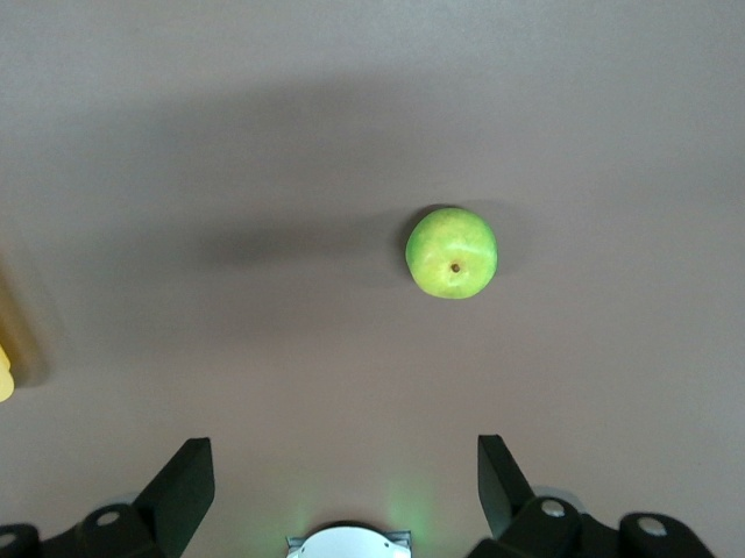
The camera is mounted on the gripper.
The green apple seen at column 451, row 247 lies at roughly 38.3 centimeters from the camera.
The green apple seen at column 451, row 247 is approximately 7.9 centimeters in width.
